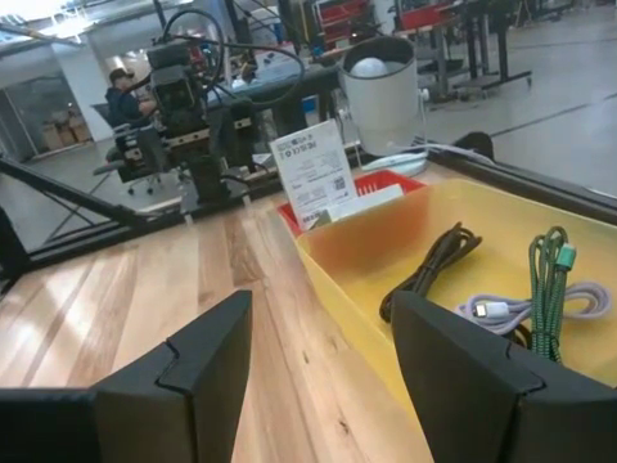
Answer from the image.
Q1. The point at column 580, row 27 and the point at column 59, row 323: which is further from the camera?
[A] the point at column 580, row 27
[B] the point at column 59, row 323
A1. [A]

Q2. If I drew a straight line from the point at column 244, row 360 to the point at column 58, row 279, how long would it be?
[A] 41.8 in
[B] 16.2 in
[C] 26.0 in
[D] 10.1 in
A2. [C]

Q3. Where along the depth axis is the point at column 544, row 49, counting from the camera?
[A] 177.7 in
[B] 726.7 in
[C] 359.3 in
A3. [A]

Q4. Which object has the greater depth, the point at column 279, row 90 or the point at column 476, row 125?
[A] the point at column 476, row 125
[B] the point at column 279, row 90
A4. [A]

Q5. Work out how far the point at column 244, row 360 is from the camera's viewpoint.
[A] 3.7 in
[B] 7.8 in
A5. [A]

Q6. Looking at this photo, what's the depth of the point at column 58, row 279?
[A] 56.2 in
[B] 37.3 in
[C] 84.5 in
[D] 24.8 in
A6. [D]

